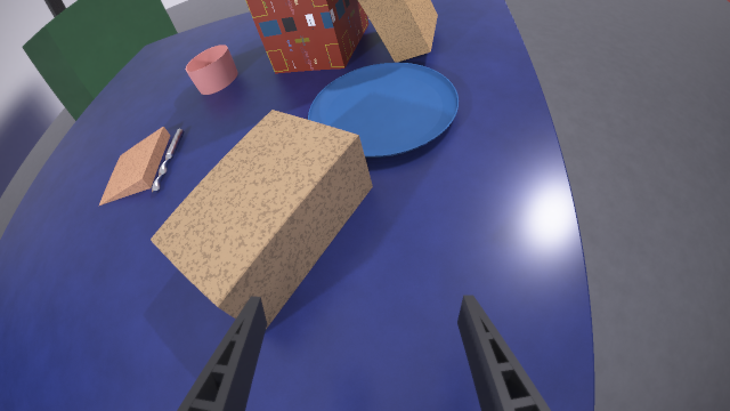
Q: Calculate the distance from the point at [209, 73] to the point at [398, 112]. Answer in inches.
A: roughly 10.5 in
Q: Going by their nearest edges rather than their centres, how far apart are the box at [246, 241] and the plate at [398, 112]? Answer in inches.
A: roughly 0.5 in
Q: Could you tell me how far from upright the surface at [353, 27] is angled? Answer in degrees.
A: roughly 0 deg
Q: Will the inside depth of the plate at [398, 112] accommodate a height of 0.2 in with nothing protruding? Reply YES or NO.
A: YES
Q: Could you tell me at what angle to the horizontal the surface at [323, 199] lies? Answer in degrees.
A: roughly 90 deg
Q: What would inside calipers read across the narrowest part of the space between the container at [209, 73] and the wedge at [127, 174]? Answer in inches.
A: roughly 3.2 in
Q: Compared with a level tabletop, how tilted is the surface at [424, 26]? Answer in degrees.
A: roughly 71 deg
